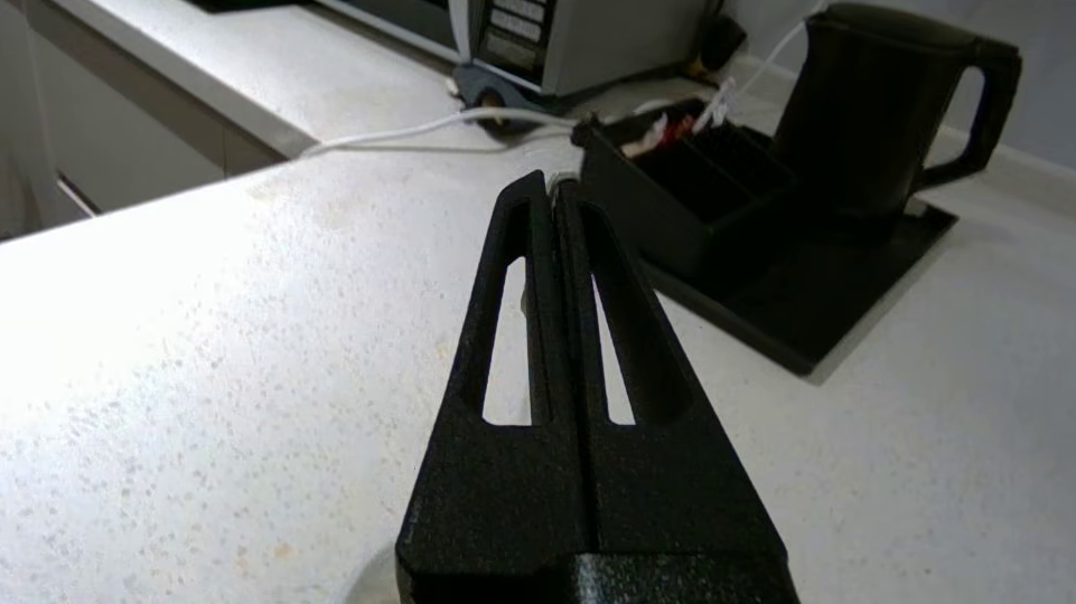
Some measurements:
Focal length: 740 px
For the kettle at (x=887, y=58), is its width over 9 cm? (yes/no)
Yes
